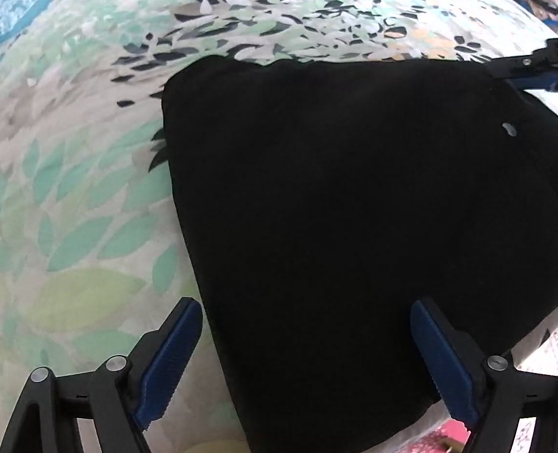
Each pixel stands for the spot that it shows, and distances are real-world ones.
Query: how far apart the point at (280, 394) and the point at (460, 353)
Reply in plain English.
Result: The estimated distance from the point at (460, 353) to the point at (280, 394) is 6.7 cm.
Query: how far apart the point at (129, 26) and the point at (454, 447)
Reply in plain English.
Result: The estimated distance from the point at (454, 447) to the point at (129, 26) is 93.9 cm.
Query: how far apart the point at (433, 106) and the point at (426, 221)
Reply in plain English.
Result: The estimated distance from the point at (426, 221) to the point at (433, 106) is 7.8 cm.
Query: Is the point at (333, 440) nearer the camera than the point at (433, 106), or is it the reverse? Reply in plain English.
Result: The point at (333, 440) and the point at (433, 106) differ in depth, and the closer of them is the point at (333, 440).
